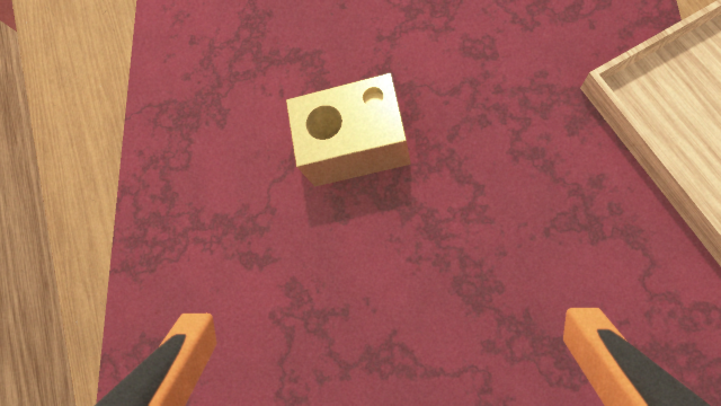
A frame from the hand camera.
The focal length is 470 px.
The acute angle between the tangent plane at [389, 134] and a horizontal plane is 0°.
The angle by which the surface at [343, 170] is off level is 90°.
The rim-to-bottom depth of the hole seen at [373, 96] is 0.3 inches.
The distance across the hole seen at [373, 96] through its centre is 0.6 inches.
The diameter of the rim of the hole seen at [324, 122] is 1.0 inches.
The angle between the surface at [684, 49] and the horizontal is 0°.
